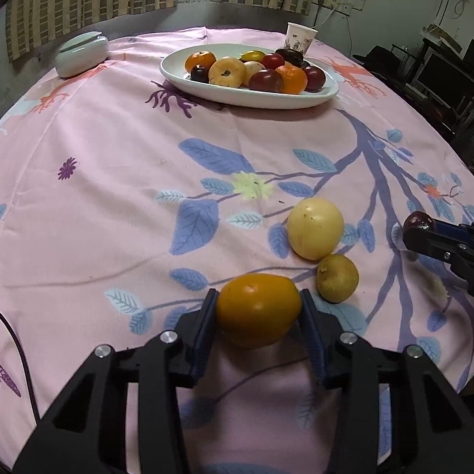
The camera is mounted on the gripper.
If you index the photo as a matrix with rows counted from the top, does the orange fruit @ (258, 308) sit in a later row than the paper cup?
yes
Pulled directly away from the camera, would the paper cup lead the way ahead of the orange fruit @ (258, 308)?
yes
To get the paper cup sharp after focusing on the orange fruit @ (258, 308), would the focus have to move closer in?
no
